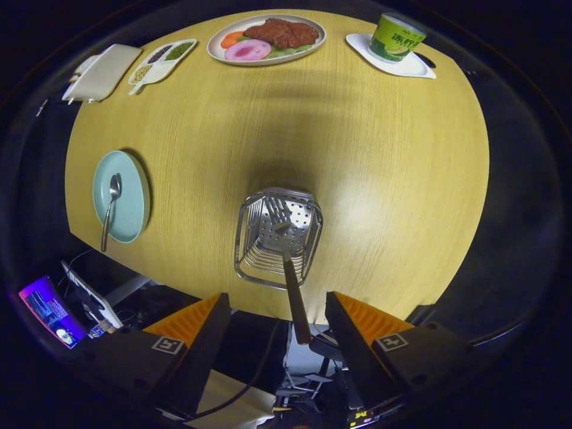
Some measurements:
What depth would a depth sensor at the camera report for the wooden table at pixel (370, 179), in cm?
24.2 centimetres.

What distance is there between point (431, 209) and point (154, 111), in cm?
50.7 centimetres.

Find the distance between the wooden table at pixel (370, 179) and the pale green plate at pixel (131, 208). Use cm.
42.5 centimetres.

